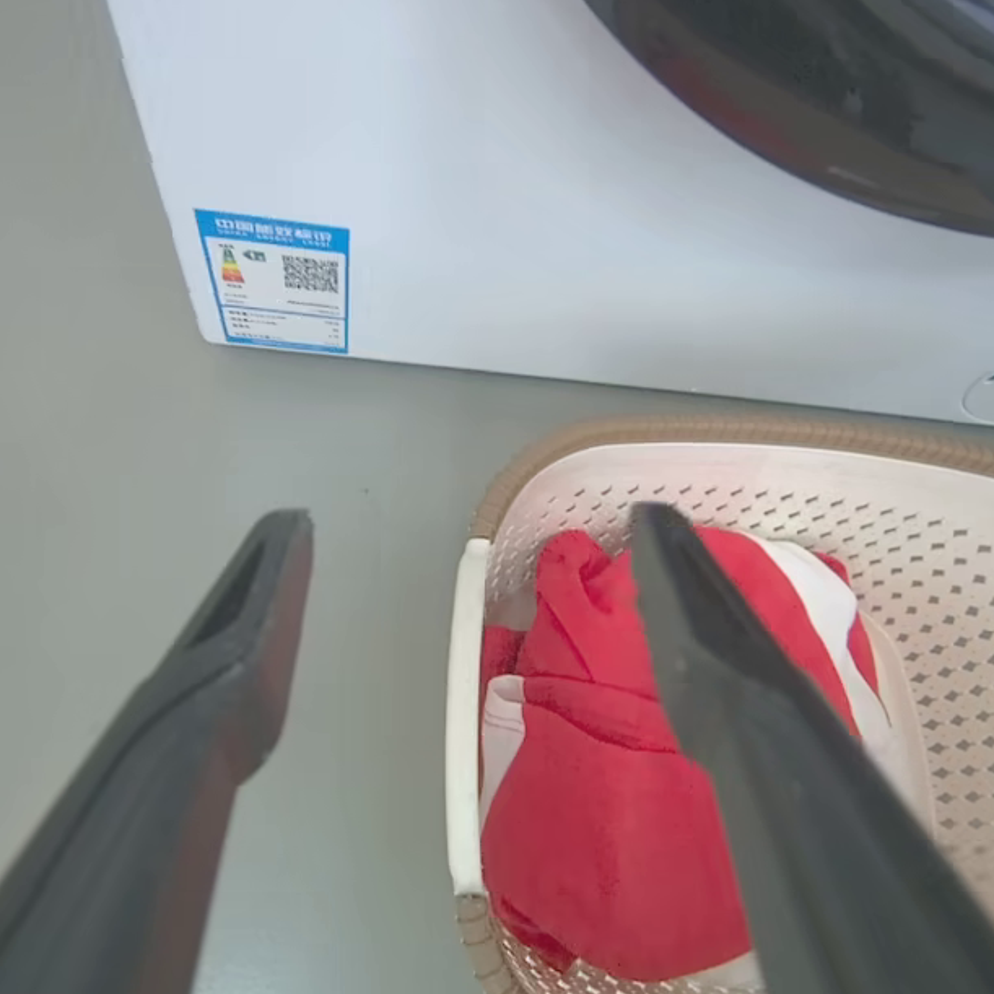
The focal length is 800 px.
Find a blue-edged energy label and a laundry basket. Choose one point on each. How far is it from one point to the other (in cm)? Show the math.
Blue-edged energy label: at (274, 280), depth ~ 41.8 cm
Laundry basket: at (988, 630), depth ~ 38.3 cm
Gap across the image ~ 39.9 cm
Depth gap = 41.8 - 38.3 = 3.5 cm
Distance = sqrt(gap across the image**2 + depth gap**2) = sqrt(39.9**2 + 3.5**2) = 40.1 cm
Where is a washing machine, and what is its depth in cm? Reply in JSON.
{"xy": [503, 178], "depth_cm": 33.1}
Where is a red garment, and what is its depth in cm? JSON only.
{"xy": [583, 810], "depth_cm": 34.3}
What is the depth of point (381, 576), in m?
0.452
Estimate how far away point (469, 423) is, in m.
0.502
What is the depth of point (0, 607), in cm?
41.7
